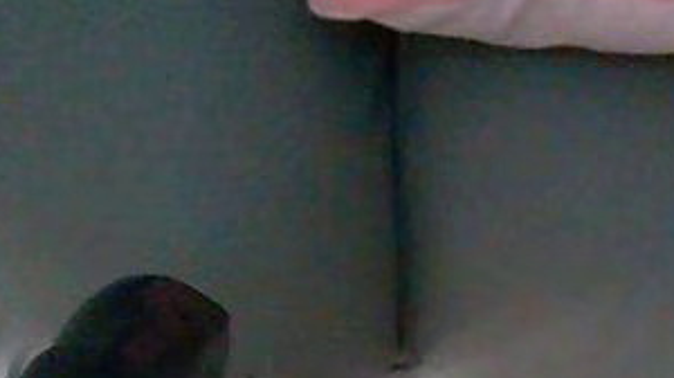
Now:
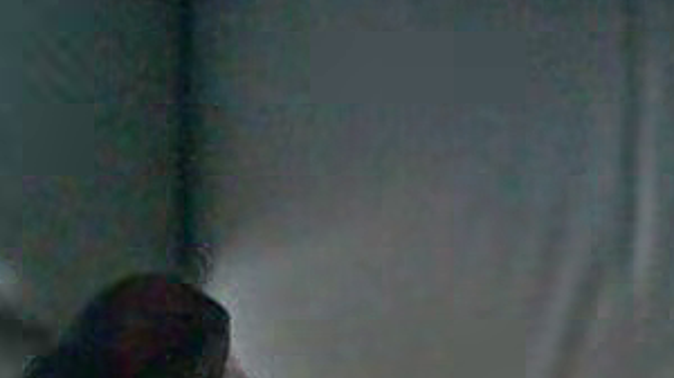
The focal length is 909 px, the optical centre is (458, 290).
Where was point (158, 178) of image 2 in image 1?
[383, 290]
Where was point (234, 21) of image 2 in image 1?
[440, 144]
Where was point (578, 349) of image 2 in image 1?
out of view
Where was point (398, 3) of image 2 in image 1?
[589, 125]
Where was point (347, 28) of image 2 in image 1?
[542, 149]
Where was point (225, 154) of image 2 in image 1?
[438, 263]
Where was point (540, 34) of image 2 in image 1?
out of view
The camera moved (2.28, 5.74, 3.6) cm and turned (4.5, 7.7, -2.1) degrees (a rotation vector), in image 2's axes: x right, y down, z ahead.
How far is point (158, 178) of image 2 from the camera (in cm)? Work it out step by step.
Same point in image 1: (383, 290)
Lens distortion: small
Corrected for the turn = (383, 290) rotated by (-4.5, -7.7, 2.1) degrees = (256, 357)
Disparity in y = 357 - 178 = 179 px
Pixels from centre = 357 - 290 = 67 px
Depth = (focal length * move down - pixels from centre * move ahead) / disparity = (909 * 5.74 - 67 * 3.6) / 179 = (5217.66 - 241.2) / 179 = 4976.46 / 179 = 27.8 cm
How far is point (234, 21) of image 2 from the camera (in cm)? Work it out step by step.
Same point in image 1: (440, 144)
Lens distortion: small
Corrected for the turn = (440, 144) rotated by (-4.5, -7.7, 2.1) degrees = (322, 213)
Disparity in y = 213 - 21 = 192 px
Pixels from centre = 213 - 290 = -77 px
Depth = (focal length * move down - pixels from centre * move ahead) / disparity = (909 * 5.74 - (-77) * 3.6) / 192 = (5217.66 - (-277.2)) / 192 = 5494.86 / 192 = 28.6 cm
